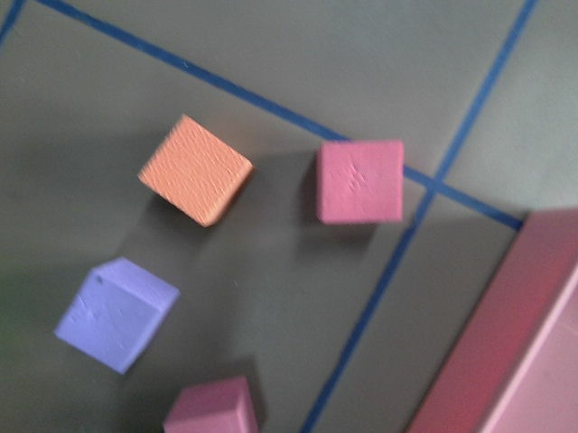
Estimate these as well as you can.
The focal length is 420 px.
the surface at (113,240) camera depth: 0.372 m
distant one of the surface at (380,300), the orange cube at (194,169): the surface at (380,300)
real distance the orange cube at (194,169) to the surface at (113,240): 0.121 m
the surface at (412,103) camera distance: 0.365 m
